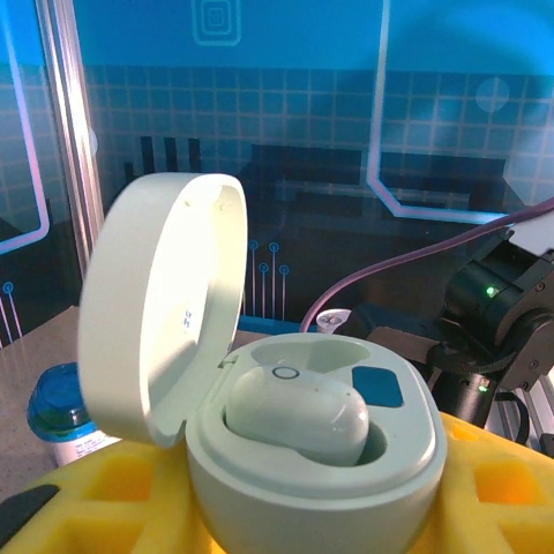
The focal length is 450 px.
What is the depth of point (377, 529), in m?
0.05
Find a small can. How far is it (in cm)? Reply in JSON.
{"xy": [60, 421], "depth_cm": 39.0}
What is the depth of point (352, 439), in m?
0.06
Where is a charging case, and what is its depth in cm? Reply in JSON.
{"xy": [142, 337], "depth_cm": 4.9}
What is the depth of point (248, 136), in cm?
69.8
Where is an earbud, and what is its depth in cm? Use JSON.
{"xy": [308, 412], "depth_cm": 6.2}
